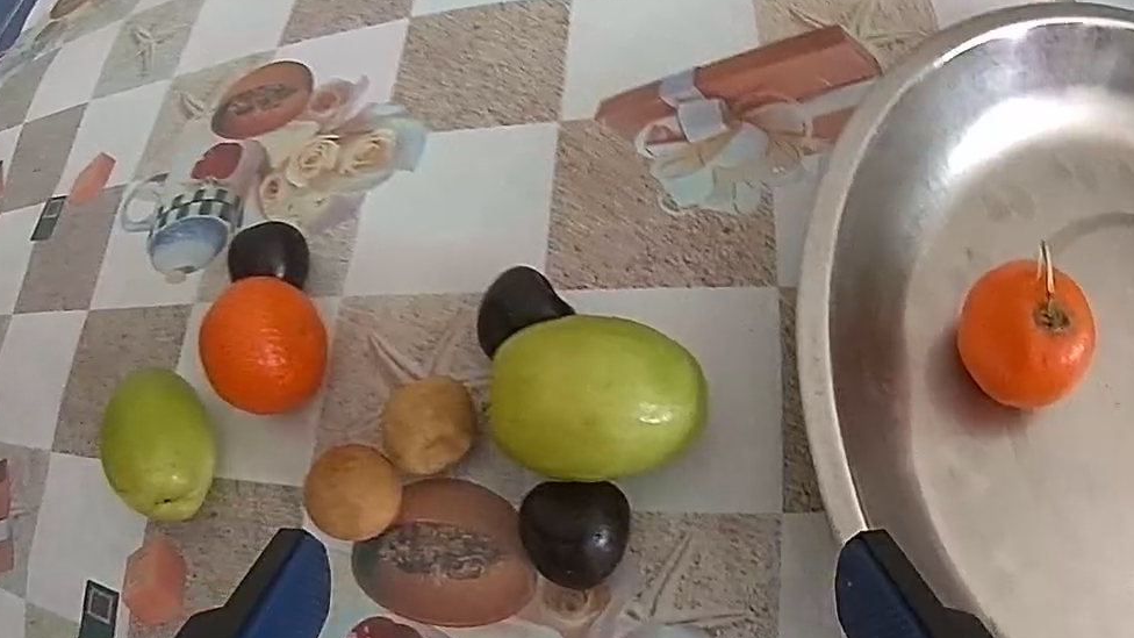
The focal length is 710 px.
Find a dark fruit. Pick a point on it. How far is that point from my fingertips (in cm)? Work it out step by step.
Where the fingertips would meet: at (582, 543), depth ~ 12.9 cm
Dark fruit: at (571, 524), depth ~ 16.1 cm
Forward = object depth - fingertip depth = 16.1 - 12.9 = 3.2 cm
Right of the fingertips ~ -0.2 cm
Down from the fingertips ~ 0.4 cm
Straight-line distance = sqrt(forward**2 + right**2 + down**2) = sqrt(3.2**2 + (-0.2)**2 + 0.4**2) = 3.2 cm
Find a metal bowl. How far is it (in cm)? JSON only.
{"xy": [1126, 509], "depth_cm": 14.5}
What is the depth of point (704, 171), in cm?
20.7
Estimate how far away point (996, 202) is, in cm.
18.2
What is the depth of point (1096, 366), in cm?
16.1
